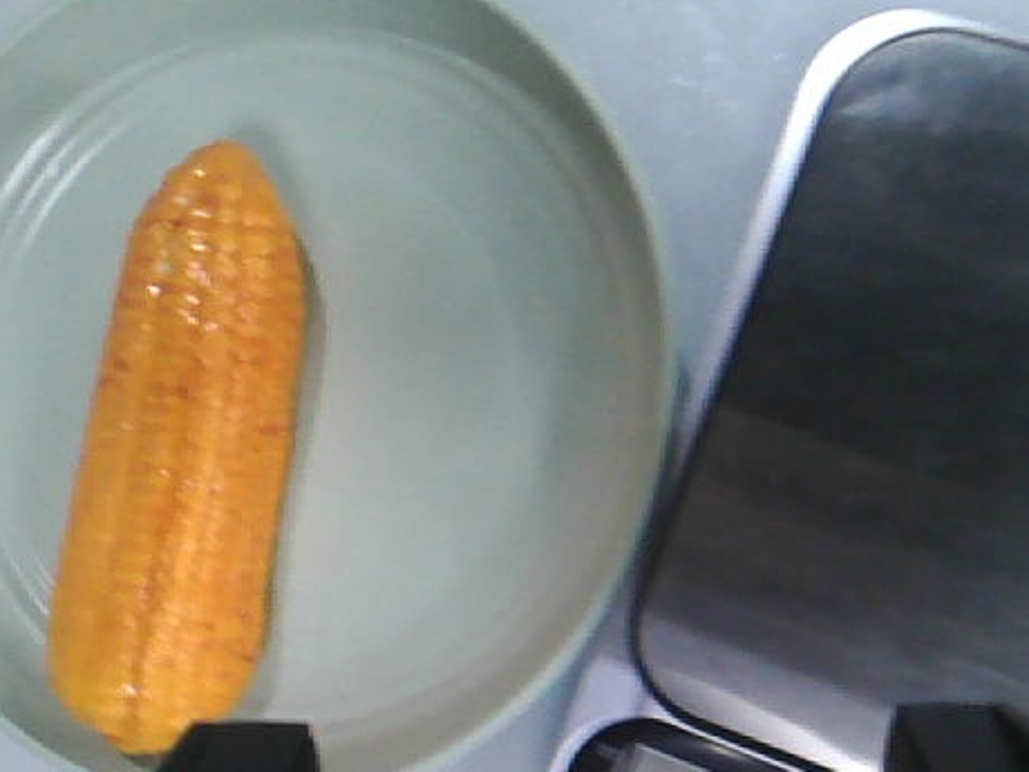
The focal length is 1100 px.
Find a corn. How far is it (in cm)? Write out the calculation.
Pixel: (166, 560)
Opposite edges: (133, 753), (246, 150)
Size in the image = √((246 - 133)² + (753 - 150)²) = 613 px
True size ≈ 13.2 cm
Distance from the camera = focal length × true size / size in the image = 1100 × 13.2 / 613 = 23.7 cm
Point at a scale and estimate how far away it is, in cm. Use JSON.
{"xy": [992, 471], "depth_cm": 20.9}
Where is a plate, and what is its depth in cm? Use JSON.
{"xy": [484, 415], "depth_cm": 25.7}
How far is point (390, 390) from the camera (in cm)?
26.1
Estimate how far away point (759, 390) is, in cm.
21.5
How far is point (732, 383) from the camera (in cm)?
21.6
